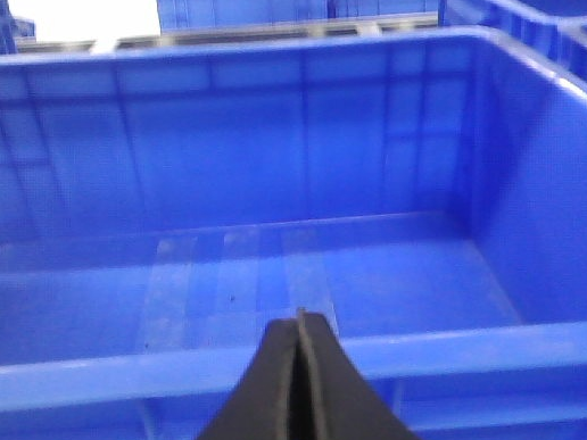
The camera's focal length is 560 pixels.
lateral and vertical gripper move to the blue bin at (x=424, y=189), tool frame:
0.11 meters right / 0.08 meters down
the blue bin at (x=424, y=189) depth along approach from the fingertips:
0.33 meters
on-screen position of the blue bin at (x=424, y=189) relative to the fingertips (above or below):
above
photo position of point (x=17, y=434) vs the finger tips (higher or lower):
lower
